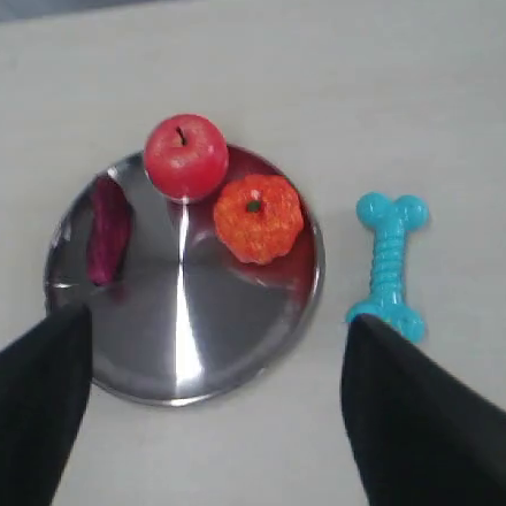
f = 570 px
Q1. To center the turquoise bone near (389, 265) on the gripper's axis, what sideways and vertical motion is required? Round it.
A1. 16 cm to the right, 14 cm down.

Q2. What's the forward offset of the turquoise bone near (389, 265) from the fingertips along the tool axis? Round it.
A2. 33 cm.

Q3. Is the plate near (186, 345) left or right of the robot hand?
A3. Left.

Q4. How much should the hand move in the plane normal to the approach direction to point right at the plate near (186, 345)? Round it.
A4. 2 cm to the left, 21 cm down.

